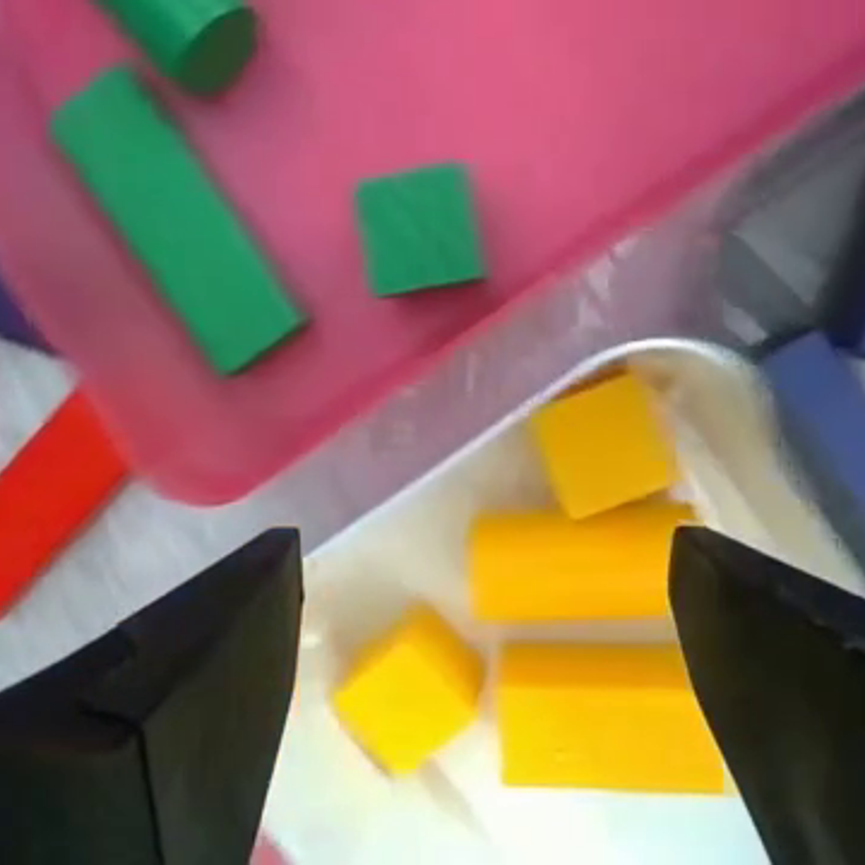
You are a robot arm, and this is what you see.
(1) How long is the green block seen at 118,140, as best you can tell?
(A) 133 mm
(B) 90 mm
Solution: B
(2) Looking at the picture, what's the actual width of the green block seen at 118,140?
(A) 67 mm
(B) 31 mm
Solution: B
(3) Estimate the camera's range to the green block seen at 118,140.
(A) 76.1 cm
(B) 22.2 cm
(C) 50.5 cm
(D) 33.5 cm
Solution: B
